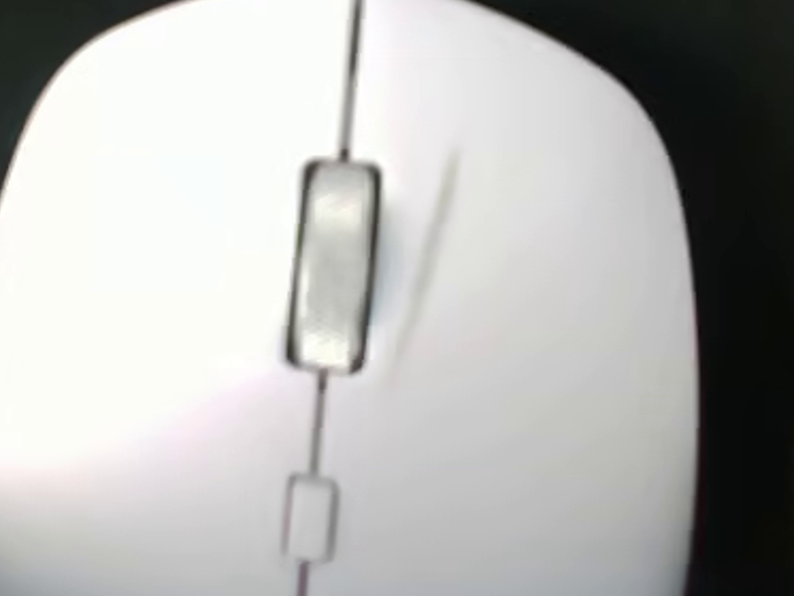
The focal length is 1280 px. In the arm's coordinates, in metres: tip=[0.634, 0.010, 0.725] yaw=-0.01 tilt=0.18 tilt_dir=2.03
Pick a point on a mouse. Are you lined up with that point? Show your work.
Mouse: at (394, 313)
Where the gripper would land: (270, 459)
Error right in the picture ≈ 0.011 m
Error up in the picture ≈ 0.016 m
Picture right, in the arm's axes = (cos(yaw), sin(yaw)) = (cos(-0.01), sin(-0.01)) = (1.000, -0.010)
Picture up, in the arm's axes = (-sin(yaw), cos(yaw)) = (0.010, 1.000)
Move = error right · picture right + error up · picture up = 0.011 · (1.000, -0.010) + 0.016 · (0.010, 1.000) = (0.011, 0.016) m
Target = tip + move = (0.634, 0.010) + (0.011, 0.016) = (0.645, 0.026) m
Length of the move = √(0.011² + 0.016²) = 0.019 m
Lined up (within 0.02 m)? 0.019 < 0.02, so yes
